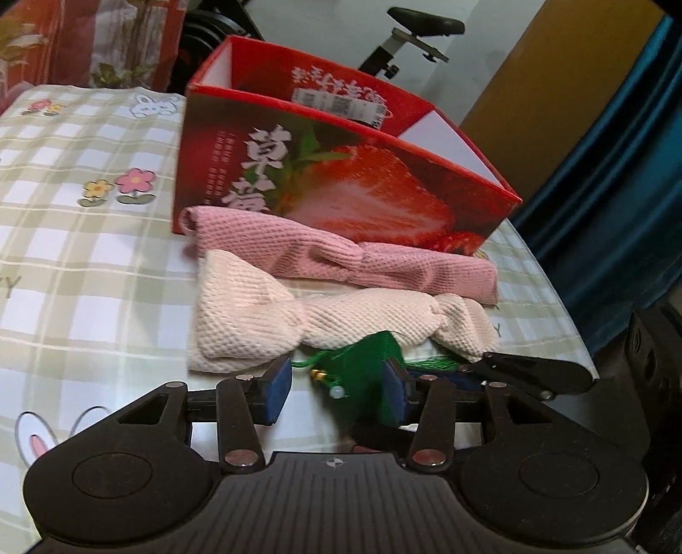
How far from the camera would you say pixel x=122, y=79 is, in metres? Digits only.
0.532
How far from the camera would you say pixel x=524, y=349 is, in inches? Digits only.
13.4
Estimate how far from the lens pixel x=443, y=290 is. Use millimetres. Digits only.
299
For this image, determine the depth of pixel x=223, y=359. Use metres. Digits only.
0.175
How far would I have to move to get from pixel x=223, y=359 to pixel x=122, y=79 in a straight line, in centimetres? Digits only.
82.2
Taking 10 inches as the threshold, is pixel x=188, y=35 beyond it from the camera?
Yes.
